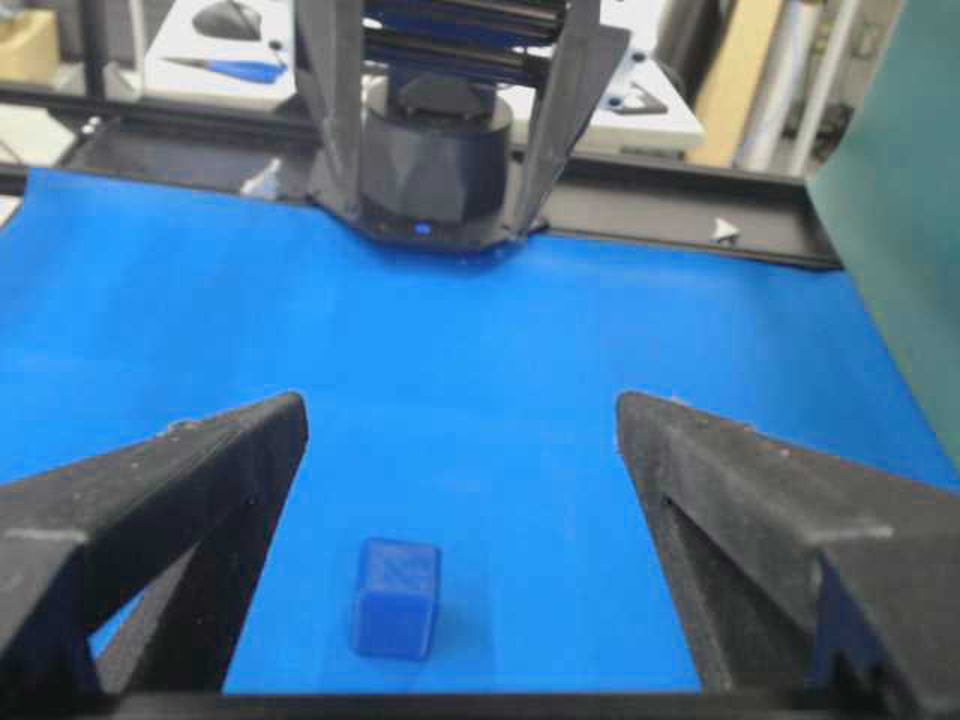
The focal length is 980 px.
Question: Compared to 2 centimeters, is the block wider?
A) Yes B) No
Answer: A

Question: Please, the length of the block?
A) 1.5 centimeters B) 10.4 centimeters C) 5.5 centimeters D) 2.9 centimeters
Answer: C

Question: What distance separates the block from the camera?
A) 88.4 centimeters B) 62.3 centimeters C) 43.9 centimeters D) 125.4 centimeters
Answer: C

